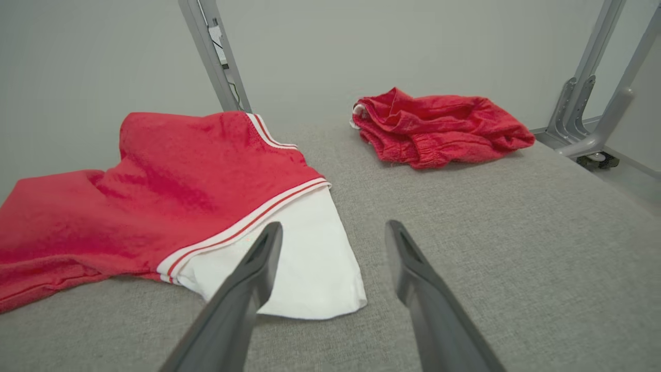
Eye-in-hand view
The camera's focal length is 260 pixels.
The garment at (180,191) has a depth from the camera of 23.7 centimetres.
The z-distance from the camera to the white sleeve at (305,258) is 18.2 centimetres.
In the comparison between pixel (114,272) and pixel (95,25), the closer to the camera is pixel (114,272).
